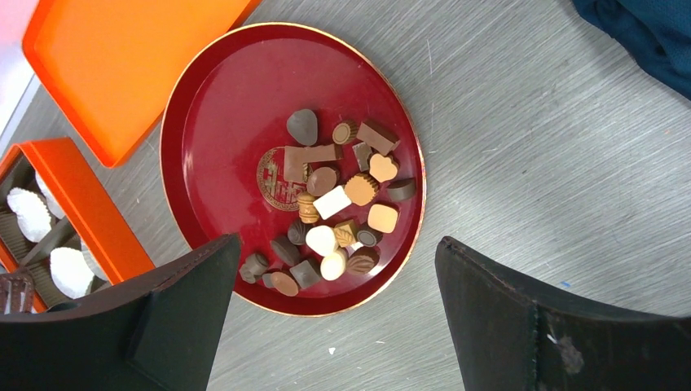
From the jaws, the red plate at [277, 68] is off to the left as seen in the photo.
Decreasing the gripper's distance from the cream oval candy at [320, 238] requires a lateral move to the left.
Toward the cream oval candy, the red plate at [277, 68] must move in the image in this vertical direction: down.
